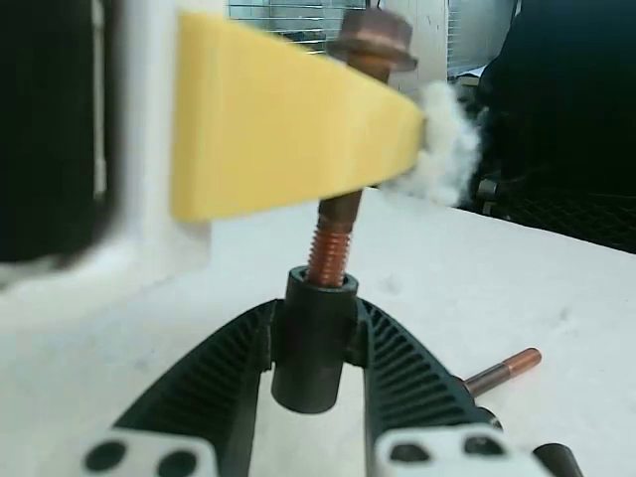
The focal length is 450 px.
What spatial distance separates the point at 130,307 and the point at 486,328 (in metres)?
0.25

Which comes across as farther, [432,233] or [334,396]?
[432,233]

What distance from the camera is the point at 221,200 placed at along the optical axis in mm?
61

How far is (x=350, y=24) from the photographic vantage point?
100 mm

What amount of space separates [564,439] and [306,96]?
0.23 metres

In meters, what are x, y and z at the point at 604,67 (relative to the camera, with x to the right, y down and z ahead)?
(0.374, -0.232, 0.605)

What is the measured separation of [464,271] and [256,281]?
6.62 inches

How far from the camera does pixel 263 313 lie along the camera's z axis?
12.0 centimetres

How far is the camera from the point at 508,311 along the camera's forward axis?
31.6 centimetres

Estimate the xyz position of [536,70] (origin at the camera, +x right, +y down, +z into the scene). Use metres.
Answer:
(0.309, -0.250, 0.665)

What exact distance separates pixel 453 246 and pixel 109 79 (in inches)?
15.00

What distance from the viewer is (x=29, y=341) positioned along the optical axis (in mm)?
284

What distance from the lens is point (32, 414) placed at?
0.23 meters

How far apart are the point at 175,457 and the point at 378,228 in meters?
0.38

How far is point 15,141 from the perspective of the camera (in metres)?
0.05

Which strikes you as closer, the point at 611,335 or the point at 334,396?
the point at 334,396

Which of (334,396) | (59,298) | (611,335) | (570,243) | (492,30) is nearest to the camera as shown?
(59,298)

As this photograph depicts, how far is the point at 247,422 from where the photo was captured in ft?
0.31

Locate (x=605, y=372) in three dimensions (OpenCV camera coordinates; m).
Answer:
(0.162, 0.078, 0.262)

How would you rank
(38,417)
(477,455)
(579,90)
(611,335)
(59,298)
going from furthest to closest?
1. (579,90)
2. (611,335)
3. (38,417)
4. (477,455)
5. (59,298)

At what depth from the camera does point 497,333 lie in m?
0.29

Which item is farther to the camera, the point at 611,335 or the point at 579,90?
the point at 579,90

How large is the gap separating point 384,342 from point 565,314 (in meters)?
0.26
